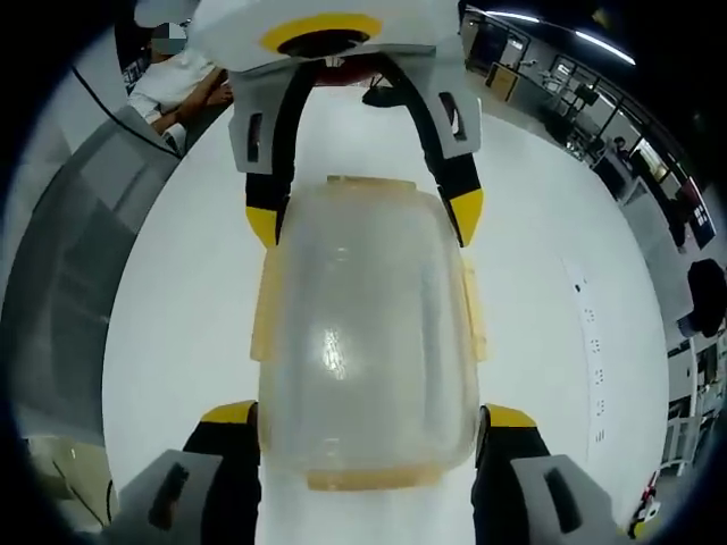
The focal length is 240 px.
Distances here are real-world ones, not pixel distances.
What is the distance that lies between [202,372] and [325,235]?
151 millimetres

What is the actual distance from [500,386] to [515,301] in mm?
90

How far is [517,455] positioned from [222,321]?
0.214 meters

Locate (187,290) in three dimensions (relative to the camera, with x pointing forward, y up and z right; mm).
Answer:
(183, 0, -168)

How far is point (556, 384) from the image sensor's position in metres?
0.179

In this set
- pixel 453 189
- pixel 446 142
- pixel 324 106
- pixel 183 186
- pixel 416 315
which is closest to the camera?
pixel 446 142

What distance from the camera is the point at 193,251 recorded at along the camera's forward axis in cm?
20.0

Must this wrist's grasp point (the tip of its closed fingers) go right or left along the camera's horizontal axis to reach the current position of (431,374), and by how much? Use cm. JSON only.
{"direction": "right", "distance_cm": 2.8}

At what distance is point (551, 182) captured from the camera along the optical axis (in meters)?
0.337

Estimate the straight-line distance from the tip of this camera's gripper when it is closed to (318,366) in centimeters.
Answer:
3.9

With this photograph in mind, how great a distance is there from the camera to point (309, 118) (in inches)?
12.49

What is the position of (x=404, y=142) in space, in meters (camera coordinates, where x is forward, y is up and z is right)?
(0.304, 0.219, 0.060)

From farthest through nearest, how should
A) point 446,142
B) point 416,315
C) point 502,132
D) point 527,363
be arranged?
point 502,132 > point 527,363 > point 416,315 > point 446,142

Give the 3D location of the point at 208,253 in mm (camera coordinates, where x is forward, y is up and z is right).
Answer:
(201, 36, -155)

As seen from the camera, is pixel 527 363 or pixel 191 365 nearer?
pixel 191 365

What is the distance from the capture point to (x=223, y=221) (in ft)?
0.712

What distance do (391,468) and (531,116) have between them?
4.204 meters

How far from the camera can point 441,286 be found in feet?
0.508

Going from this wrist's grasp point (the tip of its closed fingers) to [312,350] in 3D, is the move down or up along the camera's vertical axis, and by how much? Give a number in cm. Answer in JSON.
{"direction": "up", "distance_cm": 2.0}

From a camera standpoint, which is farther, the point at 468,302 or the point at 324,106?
the point at 324,106

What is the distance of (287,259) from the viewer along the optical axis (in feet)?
0.500

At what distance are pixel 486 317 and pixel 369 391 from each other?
0.138 metres

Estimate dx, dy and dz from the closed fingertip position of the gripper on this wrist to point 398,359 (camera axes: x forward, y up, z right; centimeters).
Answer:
(0.8, 1.4, 0.8)

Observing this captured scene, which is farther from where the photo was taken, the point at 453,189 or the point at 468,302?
the point at 468,302

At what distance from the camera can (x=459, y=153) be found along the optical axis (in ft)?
0.323

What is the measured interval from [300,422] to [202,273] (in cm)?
16.8

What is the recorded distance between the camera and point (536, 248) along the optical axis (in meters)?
0.250
